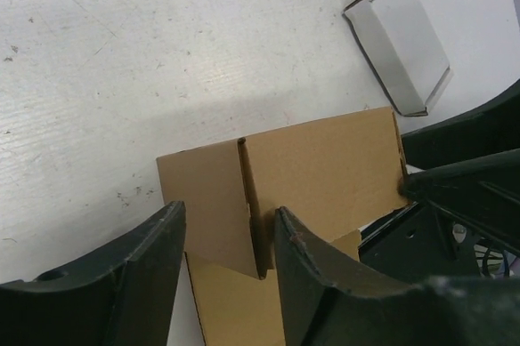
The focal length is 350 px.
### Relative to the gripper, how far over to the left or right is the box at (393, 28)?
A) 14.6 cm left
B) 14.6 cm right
B)

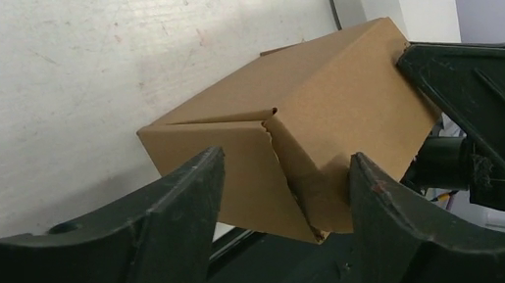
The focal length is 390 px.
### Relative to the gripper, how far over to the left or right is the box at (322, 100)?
1.5 cm right.

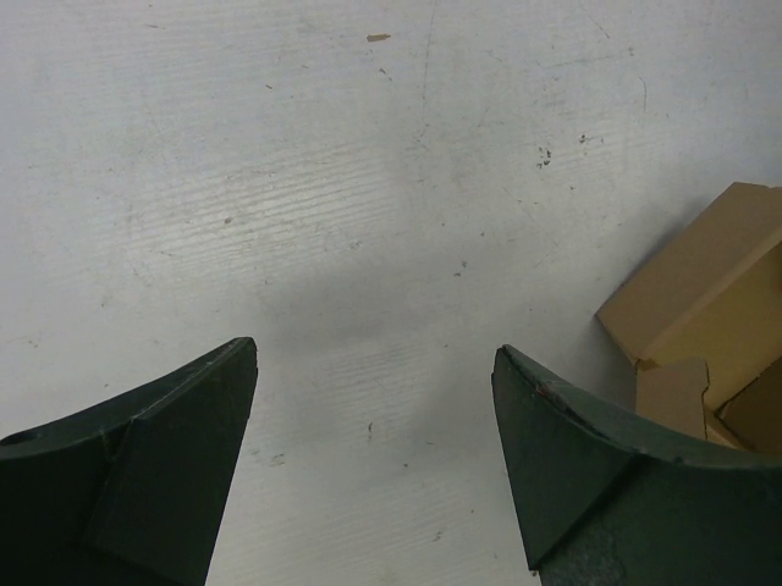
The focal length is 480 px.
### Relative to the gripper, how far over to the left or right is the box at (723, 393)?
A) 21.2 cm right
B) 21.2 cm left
A)

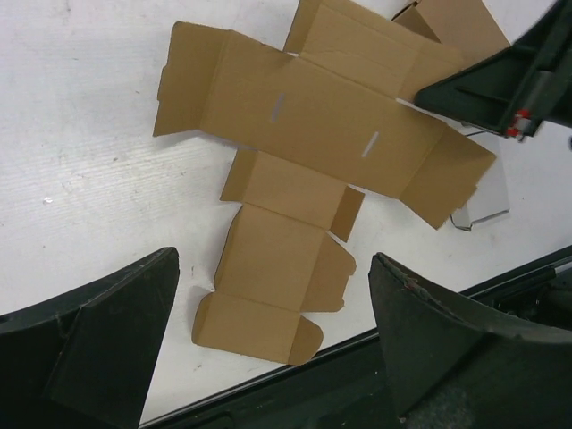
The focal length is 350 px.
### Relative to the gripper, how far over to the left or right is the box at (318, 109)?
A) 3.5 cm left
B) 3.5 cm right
B)

